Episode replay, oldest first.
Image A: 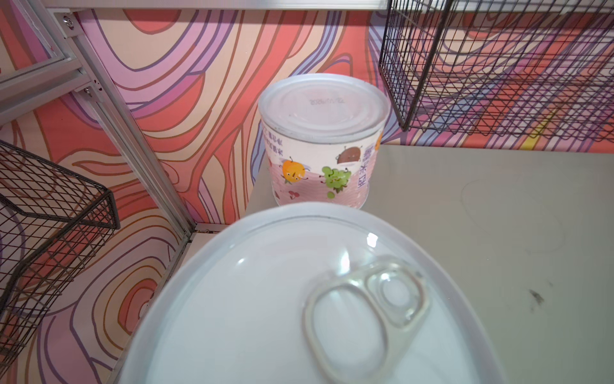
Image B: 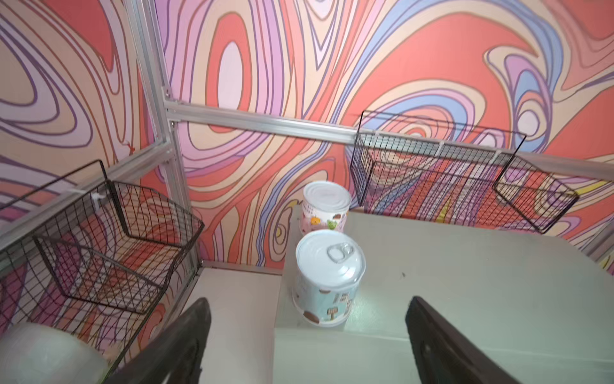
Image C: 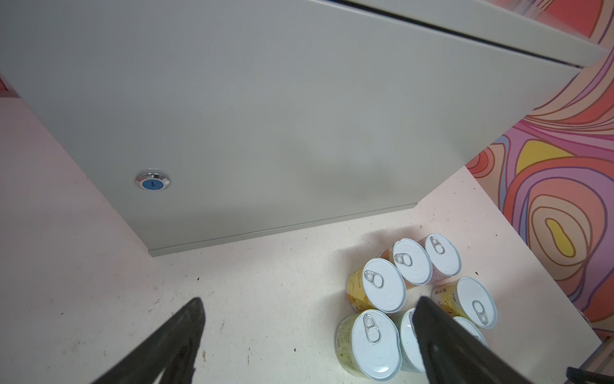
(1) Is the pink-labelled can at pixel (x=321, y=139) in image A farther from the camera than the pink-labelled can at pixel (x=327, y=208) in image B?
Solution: No.
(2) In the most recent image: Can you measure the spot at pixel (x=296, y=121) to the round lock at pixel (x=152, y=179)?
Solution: 14.0 centimeters.
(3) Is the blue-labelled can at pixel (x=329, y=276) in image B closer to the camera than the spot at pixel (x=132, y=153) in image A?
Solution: Yes.
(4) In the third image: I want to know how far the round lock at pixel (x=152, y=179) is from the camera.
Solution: 19.6 centimeters.
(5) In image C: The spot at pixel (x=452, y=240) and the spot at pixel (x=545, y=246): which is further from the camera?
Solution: The spot at pixel (x=545, y=246).
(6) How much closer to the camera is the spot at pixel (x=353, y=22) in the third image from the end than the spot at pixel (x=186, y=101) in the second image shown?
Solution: 19.9 centimeters.
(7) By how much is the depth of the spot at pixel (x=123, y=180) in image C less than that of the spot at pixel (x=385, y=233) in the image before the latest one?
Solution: 18.3 centimeters.
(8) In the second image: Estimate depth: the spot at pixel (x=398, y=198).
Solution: 60.9 centimeters.
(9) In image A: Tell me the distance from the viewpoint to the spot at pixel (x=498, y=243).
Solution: 13.3 centimeters.
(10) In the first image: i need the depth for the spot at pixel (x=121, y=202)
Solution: 41.8 centimeters.
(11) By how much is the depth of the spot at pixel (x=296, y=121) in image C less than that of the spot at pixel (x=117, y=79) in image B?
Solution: 18.6 centimeters.
